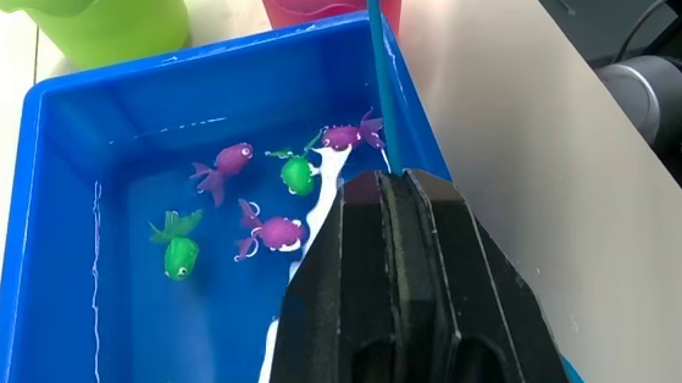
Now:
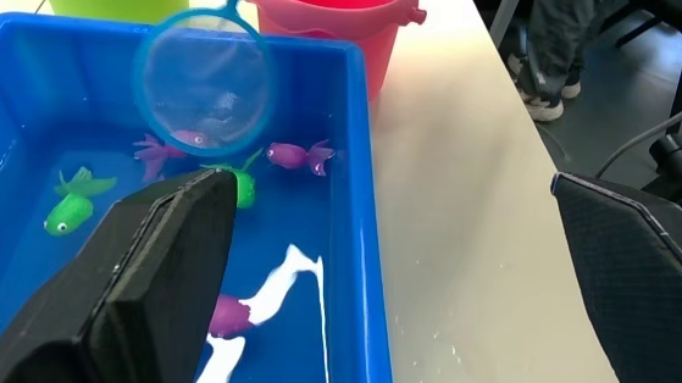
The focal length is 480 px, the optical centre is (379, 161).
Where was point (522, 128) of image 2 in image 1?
[544, 27]
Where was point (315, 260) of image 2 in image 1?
hidden
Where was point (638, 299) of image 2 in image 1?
on the gripper
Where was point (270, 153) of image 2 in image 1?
[326, 142]
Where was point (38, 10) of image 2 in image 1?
[40, 47]
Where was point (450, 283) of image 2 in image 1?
[521, 210]
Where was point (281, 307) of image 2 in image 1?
hidden
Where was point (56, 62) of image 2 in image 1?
[101, 115]
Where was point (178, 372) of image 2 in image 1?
on the gripper
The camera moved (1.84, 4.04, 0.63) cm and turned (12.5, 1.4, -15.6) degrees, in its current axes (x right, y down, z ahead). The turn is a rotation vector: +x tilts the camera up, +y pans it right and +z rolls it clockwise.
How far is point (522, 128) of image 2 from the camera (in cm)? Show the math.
Same point in image 1: (544, 27)
Lens distortion: small
With the camera's turn undone = (544, 27) rotated by (-12.5, -1.4, 15.6) degrees = (542, 180)
Parallax in y = 180 - 128 = 52 px
Pixels from centre = 180 - 161 = 19 px
Depth = (focal length · move down - pixels from centre · move ahead) / parallax = (480 · 4.04 - 19 · 0.63) / 52 = (1939.2 - 11.97) / 52 = 1927.23 / 52 = 37.1 cm
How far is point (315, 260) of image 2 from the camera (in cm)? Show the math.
Same point in image 1: hidden, so can't triangulate
Depth by eye ≈ 23.1 cm
